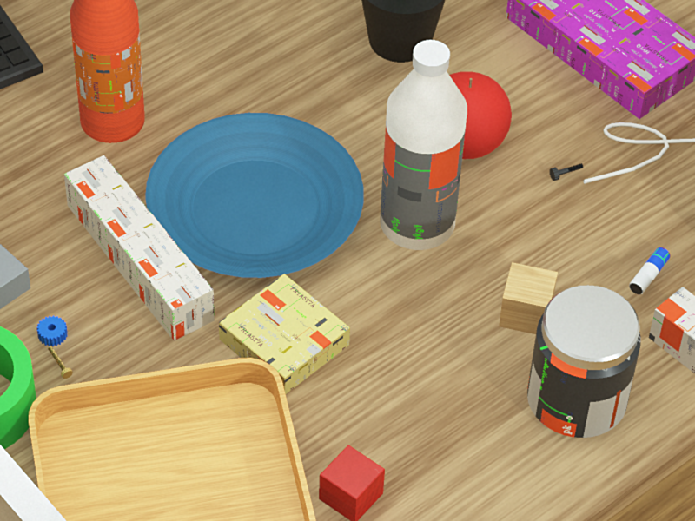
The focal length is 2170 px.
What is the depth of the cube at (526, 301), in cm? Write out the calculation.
True size ≈ 5.6 cm
Edges: (520, 331), (534, 267)
Apparent size = sqrt((534 - 520)^2 + (331 - 267)^2) = 66 px
Depth = focal length * true size / apparent size = 2170 * 5.6 / 66 = 184.1 cm
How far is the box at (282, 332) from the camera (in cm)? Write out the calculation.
True size ≈ 8.6 cm
Edges: (246, 302), (322, 365)
Apparent size = sqrt((322 - 246)^2 + (365 - 302)^2) = 99 px
Depth = focal length * true size / apparent size = 2170 * 8.6 / 99 = 188.5 cm
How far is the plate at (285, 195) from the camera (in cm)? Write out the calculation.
True size ≈ 19.4 cm
Edges: (146, 195), (363, 195)
Apparent size = 363 - 146 = 217 px
Depth = focal length * true size / apparent size = 2170 * 19.4 / 217 = 194.0 cm
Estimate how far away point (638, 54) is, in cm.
204.4
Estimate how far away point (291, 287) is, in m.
1.869
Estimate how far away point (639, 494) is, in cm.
180.6
